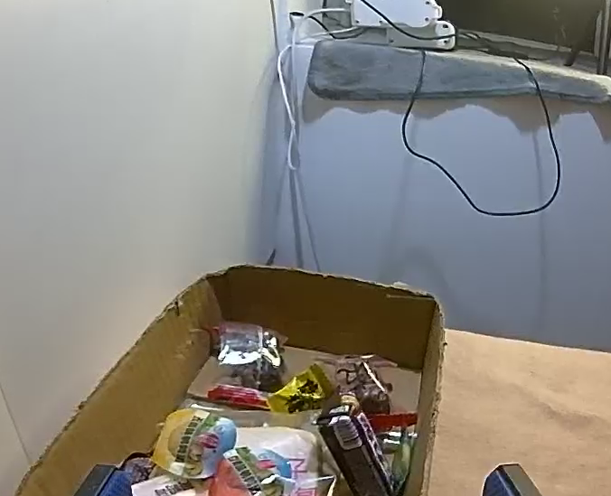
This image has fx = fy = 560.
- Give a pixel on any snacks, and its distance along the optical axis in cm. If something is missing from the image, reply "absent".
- 265,456, 25 centimeters
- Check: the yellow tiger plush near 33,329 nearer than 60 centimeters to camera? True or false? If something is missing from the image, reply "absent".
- absent
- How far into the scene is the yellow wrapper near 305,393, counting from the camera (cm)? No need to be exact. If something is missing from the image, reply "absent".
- 34 centimeters.
